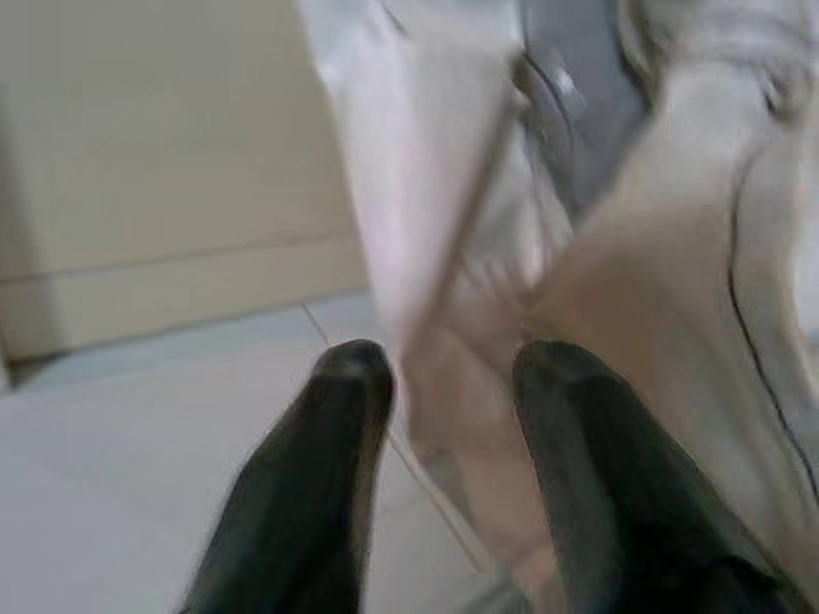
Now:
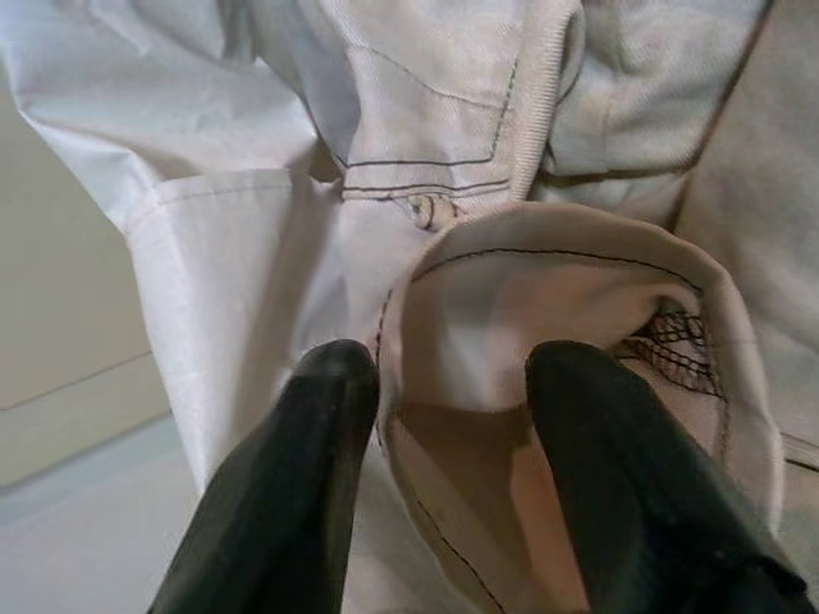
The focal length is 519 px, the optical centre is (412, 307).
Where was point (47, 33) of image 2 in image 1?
out of view
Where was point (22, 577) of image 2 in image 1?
[95, 436]
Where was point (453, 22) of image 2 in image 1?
out of view
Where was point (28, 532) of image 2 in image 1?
[104, 394]
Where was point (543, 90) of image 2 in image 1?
out of view
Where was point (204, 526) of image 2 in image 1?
on the gripper
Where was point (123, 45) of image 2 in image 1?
out of view
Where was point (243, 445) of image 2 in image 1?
on the gripper
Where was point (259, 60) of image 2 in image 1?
out of view
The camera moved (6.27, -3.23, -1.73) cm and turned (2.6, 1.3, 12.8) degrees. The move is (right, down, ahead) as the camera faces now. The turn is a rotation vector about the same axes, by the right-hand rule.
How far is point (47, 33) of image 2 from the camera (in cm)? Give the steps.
Match in image 1: out of view, so can't triangulate
Estimated depth: about 17.1 cm
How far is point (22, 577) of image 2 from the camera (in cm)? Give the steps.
Match in image 1: (95, 436)
Lens distortion: small
Corrected for the turn = (95, 436) rotated by (-2.6, -1.3, -12.8) degrees = (114, 534)
Disparity in x = 114 - 22 = 92 px
Pixels from centre = 114 - 412 = -298 px
Depth = (focal length * move right - pixels from centre * move ahead) / disparity = (519 * 6.27 - (-298) * (-1.73)) / 92 = (3254.13 - 515.54) / 92 = 2738.59 / 92 = 29.8 cm
